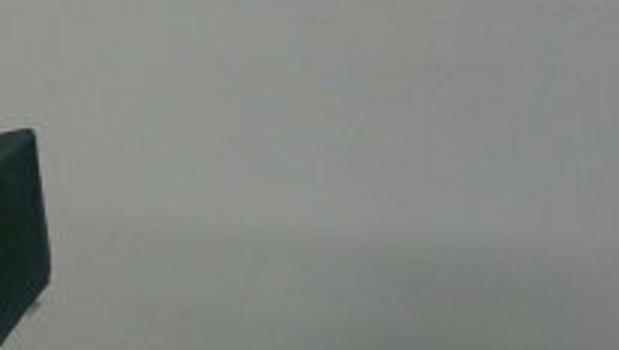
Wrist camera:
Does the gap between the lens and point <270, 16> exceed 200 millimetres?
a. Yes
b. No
a

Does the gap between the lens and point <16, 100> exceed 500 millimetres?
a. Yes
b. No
b

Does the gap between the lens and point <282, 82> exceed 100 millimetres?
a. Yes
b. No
a

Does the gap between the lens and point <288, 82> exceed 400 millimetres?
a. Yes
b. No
b

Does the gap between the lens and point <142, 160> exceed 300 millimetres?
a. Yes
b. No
b

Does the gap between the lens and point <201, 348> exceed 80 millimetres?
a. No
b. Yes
b

